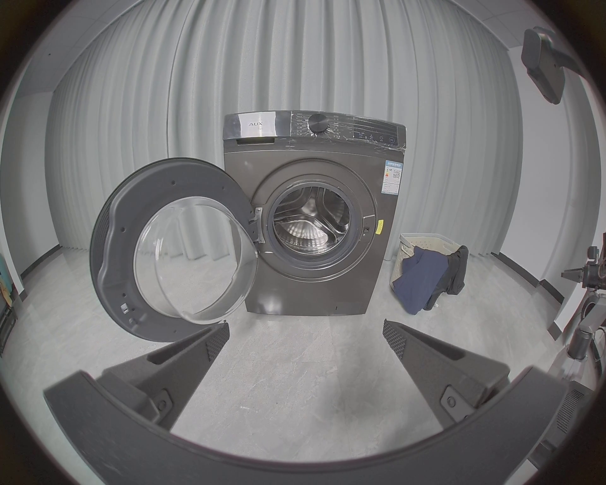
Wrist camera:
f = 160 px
Compare the depth of pixel 444,201 and pixel 251,310; which is closer to the camera? -> pixel 251,310
Report the point-to-point distance between pixel 449,208 and pixel 444,201. In inches, please. No need to be exact. -> about 3 inches
Range to pixel 412,216 (inches)? No need to be exact. -> about 44 inches
Which is closer to the camera if you compare pixel 157,205 and pixel 449,208? -> pixel 157,205
Depth ordering question: pixel 209,119 in front of pixel 358,372 relative to the camera? Answer yes or no. -> no
Roughly how far is pixel 358,372 from pixel 209,119 in the actual scene (inches)? No need to be exact. -> about 61 inches
